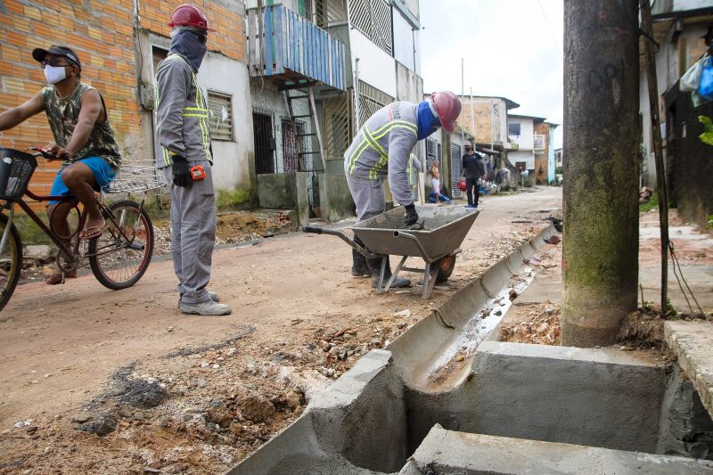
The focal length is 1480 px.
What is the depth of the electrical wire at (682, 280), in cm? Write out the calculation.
Edges: (668, 242), (702, 318)
Actual size ≈ 43.4 cm
Size in the image = √((702 - 668)² + (318 - 242)²) = 83 px
Distance from the camera = focal length · actual size / size in the image = 1480 · 43.4 / 83 = 773.9 cm
